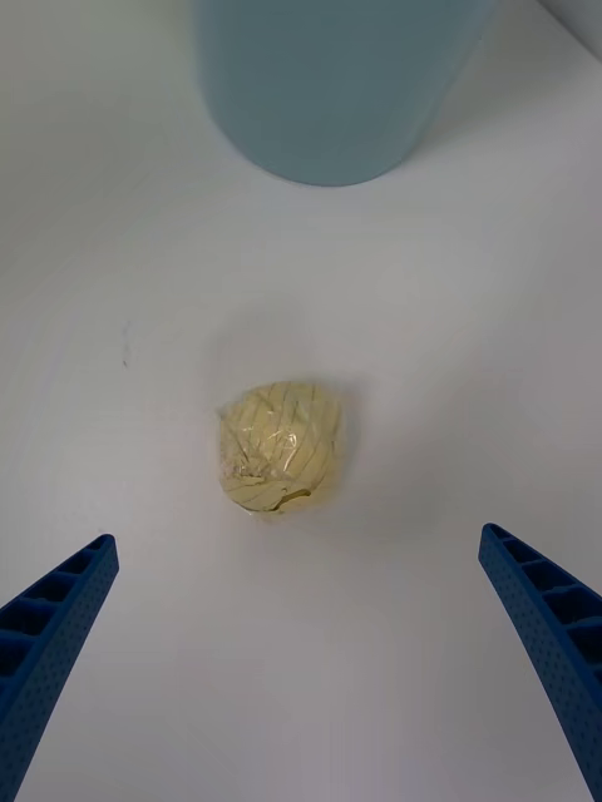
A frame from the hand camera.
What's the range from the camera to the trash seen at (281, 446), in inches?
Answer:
Approx. 8.8 inches.
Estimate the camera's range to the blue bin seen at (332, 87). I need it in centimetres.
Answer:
Approx. 21.2 centimetres.
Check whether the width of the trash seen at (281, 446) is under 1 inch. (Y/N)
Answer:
N.
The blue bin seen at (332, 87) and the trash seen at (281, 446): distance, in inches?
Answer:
Approx. 6.3 inches.
